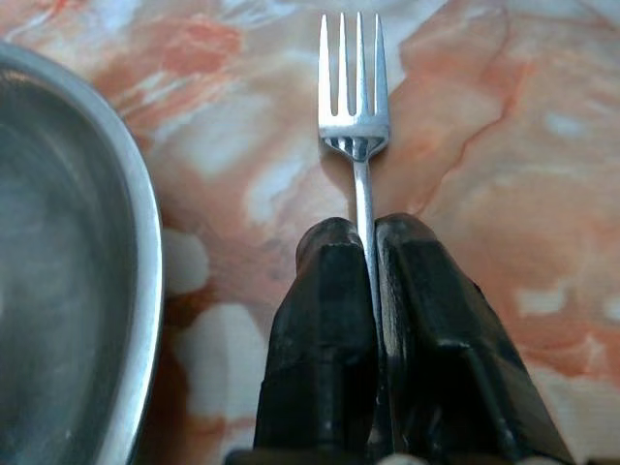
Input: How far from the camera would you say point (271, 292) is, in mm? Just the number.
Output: 101
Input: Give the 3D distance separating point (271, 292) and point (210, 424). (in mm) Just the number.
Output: 33
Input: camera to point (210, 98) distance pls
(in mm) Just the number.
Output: 142
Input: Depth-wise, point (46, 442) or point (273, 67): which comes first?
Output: point (46, 442)
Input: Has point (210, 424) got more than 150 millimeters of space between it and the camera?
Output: Nope
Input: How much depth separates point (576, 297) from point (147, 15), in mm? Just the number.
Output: 74
